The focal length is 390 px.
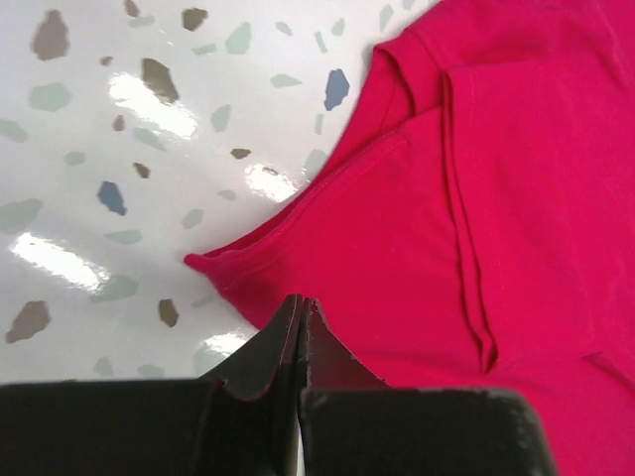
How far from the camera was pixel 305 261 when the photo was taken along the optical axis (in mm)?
185

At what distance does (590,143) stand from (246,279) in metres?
0.240

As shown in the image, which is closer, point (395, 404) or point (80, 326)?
point (395, 404)

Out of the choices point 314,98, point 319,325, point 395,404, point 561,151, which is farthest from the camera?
point 561,151

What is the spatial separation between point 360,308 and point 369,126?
0.096 metres

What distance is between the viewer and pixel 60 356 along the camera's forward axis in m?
0.168

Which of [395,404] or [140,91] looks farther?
[140,91]

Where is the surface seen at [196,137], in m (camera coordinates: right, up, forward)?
(-0.059, 0.048, 0.178)

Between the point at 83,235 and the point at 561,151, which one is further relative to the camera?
the point at 561,151

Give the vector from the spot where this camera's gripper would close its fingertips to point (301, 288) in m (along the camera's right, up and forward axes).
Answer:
(-0.003, 0.002, 0.036)

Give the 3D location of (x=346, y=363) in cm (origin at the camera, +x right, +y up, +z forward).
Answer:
(0.5, -2.7, 8.5)

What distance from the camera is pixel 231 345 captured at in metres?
0.193

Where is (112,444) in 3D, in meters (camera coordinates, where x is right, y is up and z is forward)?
(-0.017, -0.016, 0.030)

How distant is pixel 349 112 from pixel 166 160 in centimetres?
9.5

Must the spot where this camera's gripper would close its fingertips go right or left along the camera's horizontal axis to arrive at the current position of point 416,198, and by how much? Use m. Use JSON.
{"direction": "right", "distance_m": 0.058}

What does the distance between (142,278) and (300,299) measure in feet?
0.275

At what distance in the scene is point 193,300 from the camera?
0.608ft

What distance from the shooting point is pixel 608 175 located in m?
0.262

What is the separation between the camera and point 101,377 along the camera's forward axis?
0.175 meters

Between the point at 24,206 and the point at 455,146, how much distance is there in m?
0.208

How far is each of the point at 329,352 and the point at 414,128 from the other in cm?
15.3

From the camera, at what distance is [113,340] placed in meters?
0.175

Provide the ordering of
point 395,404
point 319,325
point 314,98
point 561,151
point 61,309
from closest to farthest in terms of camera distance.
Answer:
point 395,404
point 319,325
point 61,309
point 314,98
point 561,151

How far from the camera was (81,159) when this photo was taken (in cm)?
16.4

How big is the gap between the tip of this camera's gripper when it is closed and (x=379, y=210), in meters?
0.074

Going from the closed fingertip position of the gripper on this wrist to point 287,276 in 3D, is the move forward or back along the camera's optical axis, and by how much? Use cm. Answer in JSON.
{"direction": "forward", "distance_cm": 3.5}

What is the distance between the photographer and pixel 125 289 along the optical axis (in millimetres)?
175
